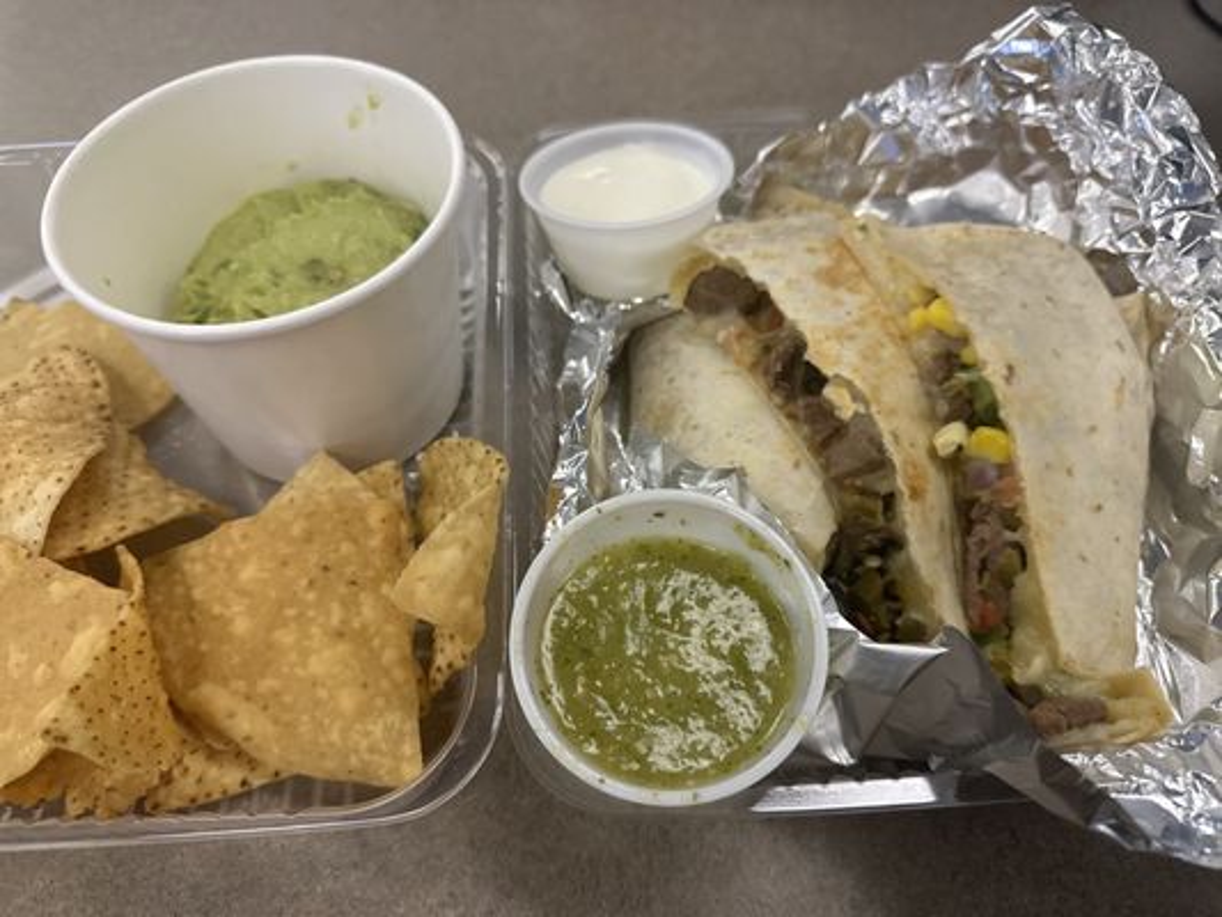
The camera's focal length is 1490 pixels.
Prompt: Is the camera more than 20 inches away from the tortilla chip @ [296, 633]?
A. Yes
B. No
Response: B

Prompt: i need the depth for the small cup of green salsa @ [668, 647]
A. 3 inches
B. 6 inches
C. 12 inches
D. 25 inches
Response: C

Prompt: How much is the distance from the white takeout container @ [312, 349] to the grilled tortilla @ [1032, 459]?
A. 6 inches
B. 11 inches
C. 4 inches
Response: A

Prompt: Find the distance between the point at [1186, 558] and the camera.
A. 6 inches
B. 30 inches
C. 14 inches
Response: C

Prompt: What depth does the camera see the grilled tortilla @ [1032, 459] at?
A. 9 inches
B. 13 inches
C. 6 inches
Response: B

